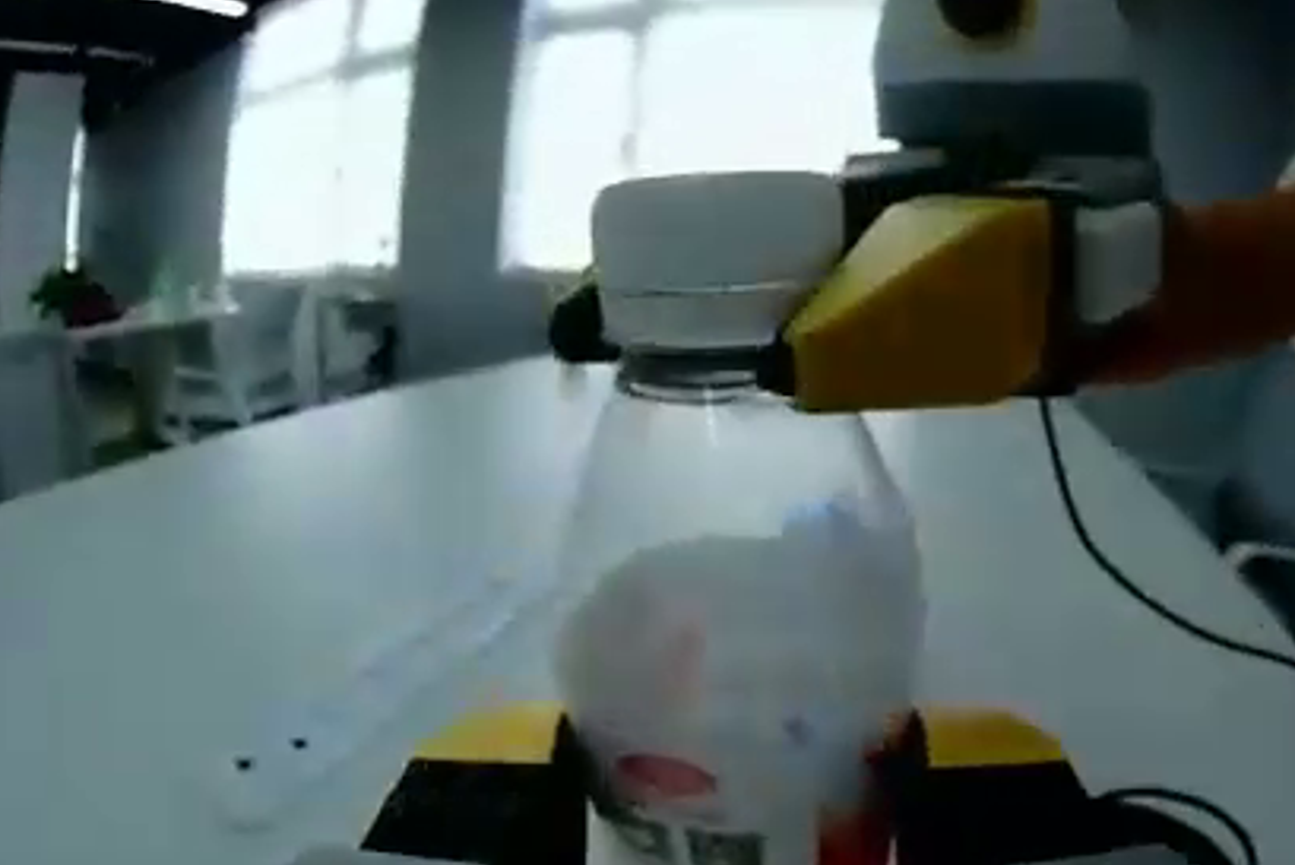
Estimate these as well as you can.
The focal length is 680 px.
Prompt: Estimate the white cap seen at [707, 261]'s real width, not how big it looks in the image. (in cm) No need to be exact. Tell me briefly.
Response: 2 cm

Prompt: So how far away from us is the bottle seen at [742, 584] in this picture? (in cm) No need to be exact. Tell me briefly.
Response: Maybe 8 cm.

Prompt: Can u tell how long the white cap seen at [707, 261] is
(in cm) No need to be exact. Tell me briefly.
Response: Approximately 3 cm.

